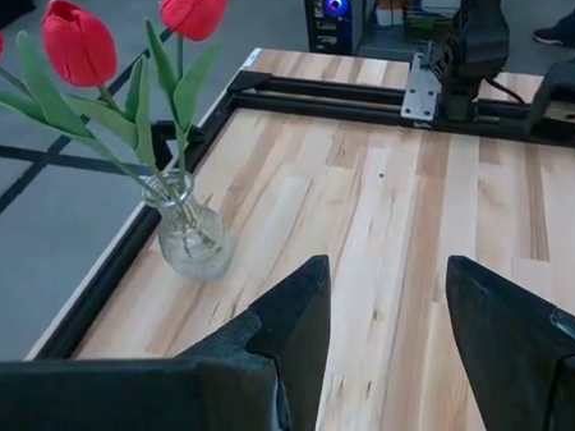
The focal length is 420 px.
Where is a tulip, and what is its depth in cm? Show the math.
Position in the image: (78, 41)
Opposite edges: (79, 7), (79, 86)
Span in pixels = 86 - 7 = 79 px
True span ~ 4.2 cm
Distance = focal length * true span / span in pixels = 420 * 4.2 / 79 = 22.3 cm
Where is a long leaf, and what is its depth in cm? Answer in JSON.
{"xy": [185, 92], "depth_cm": 32.0}
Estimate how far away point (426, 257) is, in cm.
49.6
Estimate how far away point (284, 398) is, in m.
0.062
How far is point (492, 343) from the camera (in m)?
0.078
